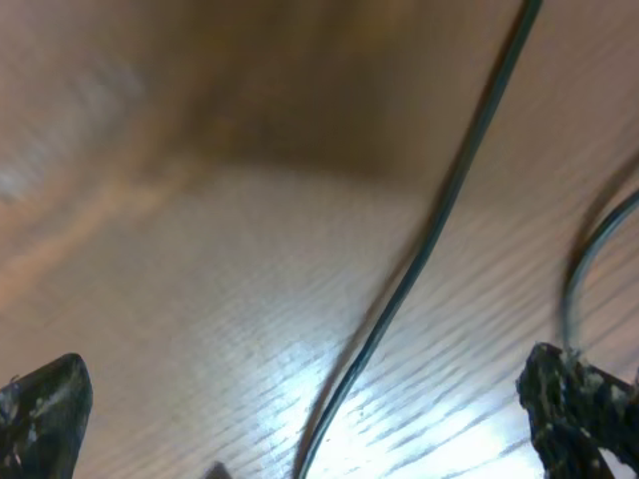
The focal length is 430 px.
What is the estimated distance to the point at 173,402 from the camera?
0.182 meters

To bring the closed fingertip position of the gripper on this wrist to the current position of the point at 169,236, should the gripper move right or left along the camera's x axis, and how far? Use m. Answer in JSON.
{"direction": "left", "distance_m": 0.056}

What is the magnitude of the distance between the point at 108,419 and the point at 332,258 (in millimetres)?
122

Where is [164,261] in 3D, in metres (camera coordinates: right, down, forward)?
(-0.064, 0.009, 0.175)

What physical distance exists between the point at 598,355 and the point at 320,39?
161 mm

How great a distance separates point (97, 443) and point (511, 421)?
0.581 feet

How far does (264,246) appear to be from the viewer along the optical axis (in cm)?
17.2

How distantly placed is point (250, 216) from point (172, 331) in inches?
2.35

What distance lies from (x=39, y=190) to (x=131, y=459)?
0.124m

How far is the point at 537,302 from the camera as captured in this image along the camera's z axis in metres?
0.170

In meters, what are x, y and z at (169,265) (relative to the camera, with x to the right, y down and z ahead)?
(-0.062, 0.011, 0.175)

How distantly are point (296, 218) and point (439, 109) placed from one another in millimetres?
68

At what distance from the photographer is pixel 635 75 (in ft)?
0.521

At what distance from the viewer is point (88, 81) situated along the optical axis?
16.7 centimetres

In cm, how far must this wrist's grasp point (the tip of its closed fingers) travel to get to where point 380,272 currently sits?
8.5

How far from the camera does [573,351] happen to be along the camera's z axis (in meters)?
0.172

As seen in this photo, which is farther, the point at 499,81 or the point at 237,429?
the point at 237,429

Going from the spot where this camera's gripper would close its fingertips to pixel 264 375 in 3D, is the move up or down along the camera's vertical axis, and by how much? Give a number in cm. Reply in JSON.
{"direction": "down", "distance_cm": 2.2}

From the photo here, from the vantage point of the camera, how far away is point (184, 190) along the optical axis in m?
0.171

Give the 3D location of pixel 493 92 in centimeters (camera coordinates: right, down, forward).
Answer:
(6.4, -5.4, 16.1)

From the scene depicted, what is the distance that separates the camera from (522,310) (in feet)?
0.561

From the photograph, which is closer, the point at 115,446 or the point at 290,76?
the point at 290,76

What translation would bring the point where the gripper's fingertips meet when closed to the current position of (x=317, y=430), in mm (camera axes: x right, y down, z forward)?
(5, 45, 85)

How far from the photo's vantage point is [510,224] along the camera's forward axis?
6.58 inches
